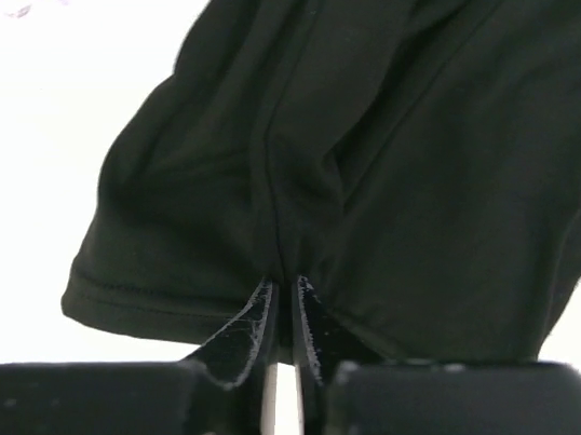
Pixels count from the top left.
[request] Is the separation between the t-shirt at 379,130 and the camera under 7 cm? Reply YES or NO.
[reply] NO
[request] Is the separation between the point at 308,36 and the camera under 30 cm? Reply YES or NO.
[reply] YES
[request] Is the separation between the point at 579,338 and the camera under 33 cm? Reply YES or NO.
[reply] YES
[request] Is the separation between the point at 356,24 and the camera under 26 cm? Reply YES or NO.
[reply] YES
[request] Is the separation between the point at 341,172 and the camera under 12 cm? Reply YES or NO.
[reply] NO
